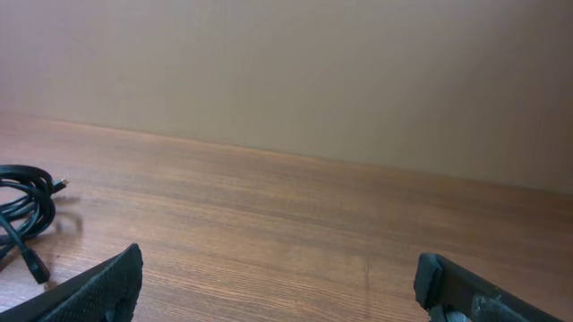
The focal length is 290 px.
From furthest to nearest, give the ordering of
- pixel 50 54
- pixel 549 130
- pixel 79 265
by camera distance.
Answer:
pixel 50 54 > pixel 549 130 > pixel 79 265

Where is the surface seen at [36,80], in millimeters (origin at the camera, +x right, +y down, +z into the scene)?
(-571, -183, 663)

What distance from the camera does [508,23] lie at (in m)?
0.483

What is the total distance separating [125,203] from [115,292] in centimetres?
38.8

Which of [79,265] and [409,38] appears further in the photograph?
[409,38]

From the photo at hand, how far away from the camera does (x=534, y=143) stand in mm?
556

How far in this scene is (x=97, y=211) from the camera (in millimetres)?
400

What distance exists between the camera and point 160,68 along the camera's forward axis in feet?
1.994

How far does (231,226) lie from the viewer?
1.302 ft

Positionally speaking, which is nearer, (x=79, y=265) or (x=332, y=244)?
(x=79, y=265)

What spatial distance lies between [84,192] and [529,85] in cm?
77.0

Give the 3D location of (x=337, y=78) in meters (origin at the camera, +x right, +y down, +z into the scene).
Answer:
(0.105, -0.159, 0.562)

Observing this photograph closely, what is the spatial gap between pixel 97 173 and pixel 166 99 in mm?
220

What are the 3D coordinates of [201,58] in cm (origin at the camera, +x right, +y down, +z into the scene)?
(-16.5, -20.6, 58.6)

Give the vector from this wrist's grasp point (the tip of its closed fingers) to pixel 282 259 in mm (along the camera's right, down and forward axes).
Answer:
(-1, 86, 255)

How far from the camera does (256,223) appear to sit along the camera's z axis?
410mm

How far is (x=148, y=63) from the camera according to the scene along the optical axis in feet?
1.994

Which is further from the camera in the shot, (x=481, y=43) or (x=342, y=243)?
(x=481, y=43)

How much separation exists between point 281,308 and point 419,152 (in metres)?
0.449

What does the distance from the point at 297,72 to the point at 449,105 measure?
0.980 feet

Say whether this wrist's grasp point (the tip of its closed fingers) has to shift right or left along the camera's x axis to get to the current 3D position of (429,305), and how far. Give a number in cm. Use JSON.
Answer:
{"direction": "right", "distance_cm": 4.6}

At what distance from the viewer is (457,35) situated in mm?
501

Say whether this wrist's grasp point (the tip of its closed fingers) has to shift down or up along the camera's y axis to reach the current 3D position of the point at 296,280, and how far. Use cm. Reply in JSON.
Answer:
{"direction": "down", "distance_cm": 10.0}

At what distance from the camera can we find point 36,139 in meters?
0.588

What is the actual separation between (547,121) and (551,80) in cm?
7.7

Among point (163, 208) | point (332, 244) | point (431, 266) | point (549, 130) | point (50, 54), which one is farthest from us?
point (50, 54)

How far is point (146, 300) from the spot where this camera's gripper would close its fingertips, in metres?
0.254
